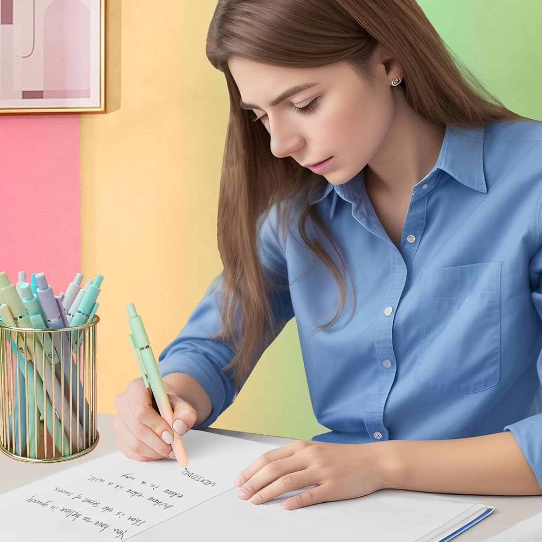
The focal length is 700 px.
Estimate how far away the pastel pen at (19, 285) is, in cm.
85.8
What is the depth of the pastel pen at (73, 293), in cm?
88.1
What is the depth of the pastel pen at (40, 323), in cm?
82.2
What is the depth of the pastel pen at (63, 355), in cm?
83.5
